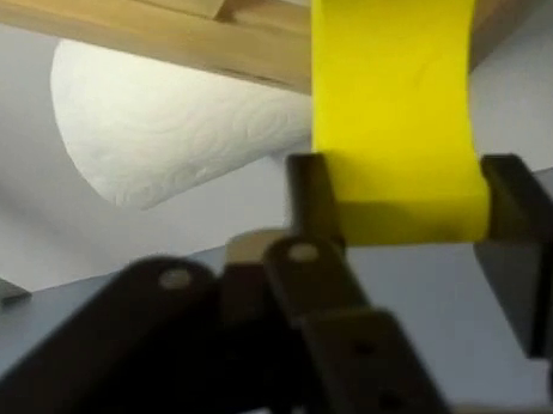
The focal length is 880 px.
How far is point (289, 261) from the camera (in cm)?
12.5
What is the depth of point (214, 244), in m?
0.655
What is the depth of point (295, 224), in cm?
14.2
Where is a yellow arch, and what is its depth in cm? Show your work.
Pixel: (396, 77)
Endpoints: (311, 68), (469, 76)
Size in pixels = sqrt((469 - 311)^2 + (76 - 68)^2) = 158 px
True size: about 3.0 cm
Depth = focal length * true size / size in pixels = 880 * 3.0 / 158 = 16.7 cm
